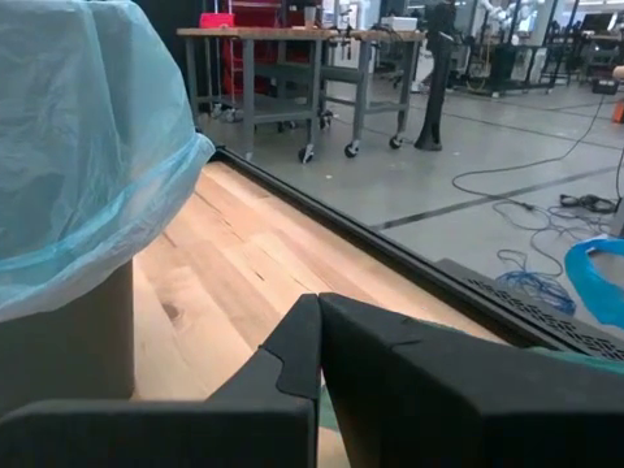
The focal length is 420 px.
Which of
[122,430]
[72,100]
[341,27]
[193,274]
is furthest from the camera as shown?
[341,27]

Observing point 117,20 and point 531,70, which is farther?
point 531,70

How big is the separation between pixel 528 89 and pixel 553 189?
3559 mm

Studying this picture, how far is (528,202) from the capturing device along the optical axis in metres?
2.931

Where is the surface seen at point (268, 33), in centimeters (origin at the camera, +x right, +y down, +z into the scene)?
(-31.8, -143.6, 298.7)

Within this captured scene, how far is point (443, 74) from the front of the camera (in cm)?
381.8

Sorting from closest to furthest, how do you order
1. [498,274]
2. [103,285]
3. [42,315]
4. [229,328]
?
1. [42,315]
2. [103,285]
3. [229,328]
4. [498,274]

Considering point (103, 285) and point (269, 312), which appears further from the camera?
point (269, 312)

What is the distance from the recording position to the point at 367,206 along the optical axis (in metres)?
2.724

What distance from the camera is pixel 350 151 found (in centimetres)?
369.5

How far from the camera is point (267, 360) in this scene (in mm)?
70

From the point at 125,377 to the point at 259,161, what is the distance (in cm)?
327.8

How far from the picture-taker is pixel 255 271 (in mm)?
435

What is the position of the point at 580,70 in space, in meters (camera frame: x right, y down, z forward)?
(3.412, -2.086, 5.659)

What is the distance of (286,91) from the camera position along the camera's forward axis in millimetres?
3897

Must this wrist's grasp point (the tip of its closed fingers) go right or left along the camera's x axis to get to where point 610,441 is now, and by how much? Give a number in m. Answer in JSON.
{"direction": "right", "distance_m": 0.023}

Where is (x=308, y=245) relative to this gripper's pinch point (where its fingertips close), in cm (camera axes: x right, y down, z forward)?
(-0.6, -0.6, 38.6)

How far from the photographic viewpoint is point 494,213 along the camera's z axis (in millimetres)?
2712

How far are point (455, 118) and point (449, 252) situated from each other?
3371 mm

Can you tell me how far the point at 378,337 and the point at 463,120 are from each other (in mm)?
5501

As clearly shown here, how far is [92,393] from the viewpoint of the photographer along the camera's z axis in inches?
9.22

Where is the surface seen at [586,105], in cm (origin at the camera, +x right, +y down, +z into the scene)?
(343.0, -160.7, 556.0)

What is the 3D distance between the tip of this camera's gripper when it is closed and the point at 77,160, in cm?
12.4

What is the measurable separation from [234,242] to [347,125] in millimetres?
4317

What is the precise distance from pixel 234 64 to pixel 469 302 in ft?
13.150

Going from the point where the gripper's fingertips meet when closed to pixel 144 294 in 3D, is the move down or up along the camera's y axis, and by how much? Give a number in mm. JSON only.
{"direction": "down", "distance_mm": 38}

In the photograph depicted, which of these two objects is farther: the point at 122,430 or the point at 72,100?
the point at 72,100
